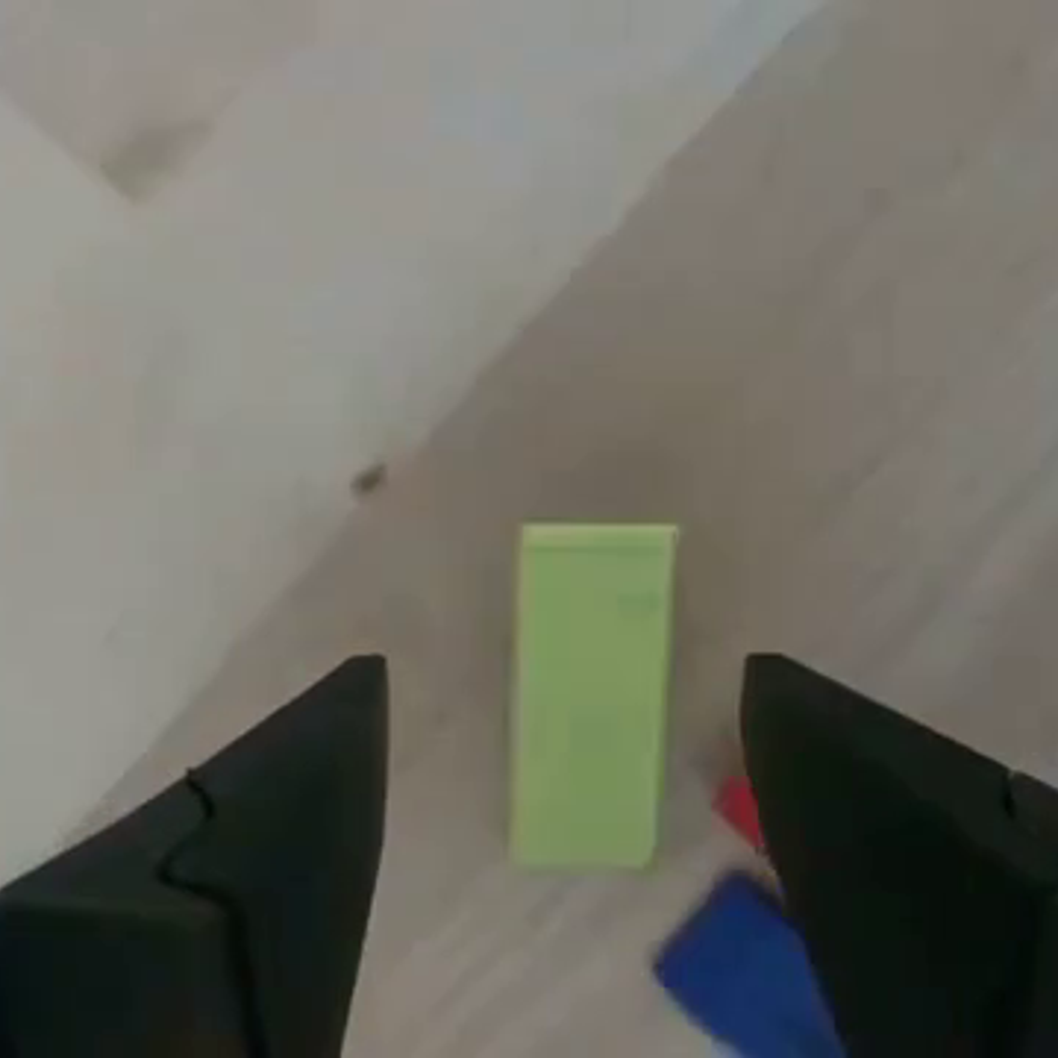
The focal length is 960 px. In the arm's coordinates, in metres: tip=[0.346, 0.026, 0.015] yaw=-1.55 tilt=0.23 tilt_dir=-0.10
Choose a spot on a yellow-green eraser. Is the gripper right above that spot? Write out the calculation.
Yellow-green eraser: pixel (598, 697)
Going straight down, the gripper lands at: (554, 660)
Gap right in the picture: about 0.006 m
Gap up in the picture: about -0.006 m
Picture right, in the arm's axes = (cos(yaw), sin(yaw)) = (cos(-1.55), sin(-1.55)) = (0.021, -1.000)
Picture up, in the arm's axes = (-sin(yaw), cos(yaw)) = (1.000, 0.021)
Move = gap right * picture right + gap up * picture up = 0.006 * (0.021, -1.000) + (-0.006) * (1.000, 0.021) = (-0.006, -0.006) m
New position = tip + move = (0.346, 0.026) + (-0.006, -0.006) = (0.340, 0.020) m
Distance to move = sqrt((-0.006)^2 + (-0.006)^2) = 0.008 m
Lined up (within 0.02 m)? 0.008 < 0.02, so yes
